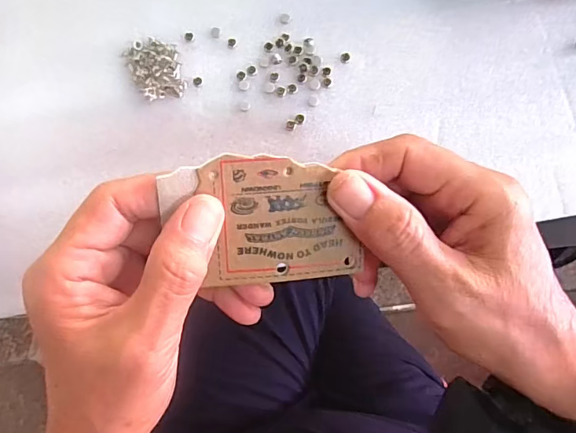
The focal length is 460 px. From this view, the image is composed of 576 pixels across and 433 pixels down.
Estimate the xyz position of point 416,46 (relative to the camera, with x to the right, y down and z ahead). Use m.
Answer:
(0.082, -0.110, 0.304)

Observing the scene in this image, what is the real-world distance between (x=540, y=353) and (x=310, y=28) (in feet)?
0.754

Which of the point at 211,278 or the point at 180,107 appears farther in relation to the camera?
the point at 180,107

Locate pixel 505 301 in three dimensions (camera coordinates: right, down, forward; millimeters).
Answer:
(82, 32, 180)

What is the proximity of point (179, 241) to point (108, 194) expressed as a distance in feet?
0.111

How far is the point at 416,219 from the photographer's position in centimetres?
18.2

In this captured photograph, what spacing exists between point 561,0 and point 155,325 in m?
0.319

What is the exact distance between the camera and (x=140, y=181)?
17.7 cm

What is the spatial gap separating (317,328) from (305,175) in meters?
0.316

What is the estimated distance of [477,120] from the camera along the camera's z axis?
0.295m

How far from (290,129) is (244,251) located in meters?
0.127

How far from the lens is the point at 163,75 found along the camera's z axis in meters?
0.299

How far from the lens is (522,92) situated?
0.979ft

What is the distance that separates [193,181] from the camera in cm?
17.9

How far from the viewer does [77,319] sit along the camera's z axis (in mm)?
167

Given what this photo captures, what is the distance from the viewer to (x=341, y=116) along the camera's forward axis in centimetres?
29.8

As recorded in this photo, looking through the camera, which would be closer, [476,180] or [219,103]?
[476,180]

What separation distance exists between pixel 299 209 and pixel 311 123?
0.391 feet

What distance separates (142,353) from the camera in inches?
6.46

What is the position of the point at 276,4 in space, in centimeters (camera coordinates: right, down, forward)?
(-0.8, -14.2, 30.8)

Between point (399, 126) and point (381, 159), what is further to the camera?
point (399, 126)
